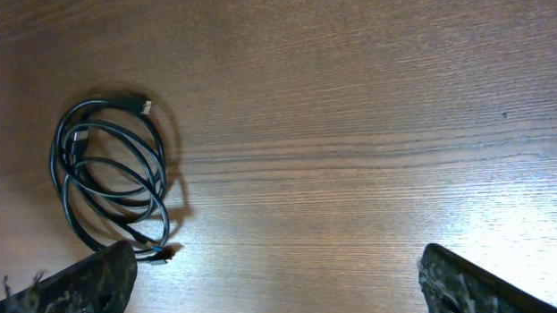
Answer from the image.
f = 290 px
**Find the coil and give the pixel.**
<54, 163>

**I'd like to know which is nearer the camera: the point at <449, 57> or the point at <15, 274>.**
The point at <449, 57>.

